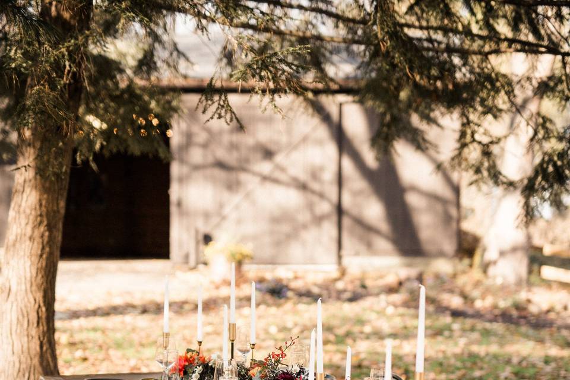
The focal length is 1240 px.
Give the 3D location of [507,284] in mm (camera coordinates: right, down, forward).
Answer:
(3720, 1585, 20766)

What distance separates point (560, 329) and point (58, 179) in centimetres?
876

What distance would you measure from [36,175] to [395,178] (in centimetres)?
1400

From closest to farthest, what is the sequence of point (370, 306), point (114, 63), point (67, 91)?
1. point (67, 91)
2. point (114, 63)
3. point (370, 306)

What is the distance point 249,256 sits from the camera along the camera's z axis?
19641 mm

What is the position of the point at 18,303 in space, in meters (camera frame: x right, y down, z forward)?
(-1.85, 0.79, 8.62)

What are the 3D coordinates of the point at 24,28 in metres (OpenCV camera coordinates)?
(-1.35, -0.84, 6.43)

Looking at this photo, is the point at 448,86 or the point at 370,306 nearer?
the point at 448,86

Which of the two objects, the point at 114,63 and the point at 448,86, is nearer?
the point at 448,86

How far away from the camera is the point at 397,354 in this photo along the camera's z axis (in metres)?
13.0

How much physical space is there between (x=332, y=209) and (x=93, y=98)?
12314mm

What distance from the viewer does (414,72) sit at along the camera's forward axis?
778 cm

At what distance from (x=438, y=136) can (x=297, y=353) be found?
55.2 ft

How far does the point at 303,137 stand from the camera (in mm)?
21812

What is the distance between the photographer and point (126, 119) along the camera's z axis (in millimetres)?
10344

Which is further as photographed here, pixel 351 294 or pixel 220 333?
pixel 351 294

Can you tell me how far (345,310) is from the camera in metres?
16.9

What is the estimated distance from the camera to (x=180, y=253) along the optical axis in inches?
857

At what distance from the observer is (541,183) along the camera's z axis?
9.04 m

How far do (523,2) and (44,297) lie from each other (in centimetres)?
387

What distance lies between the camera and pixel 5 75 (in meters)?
6.86

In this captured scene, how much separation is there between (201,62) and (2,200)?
441 cm

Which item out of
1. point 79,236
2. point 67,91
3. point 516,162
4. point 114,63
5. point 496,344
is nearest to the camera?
point 67,91
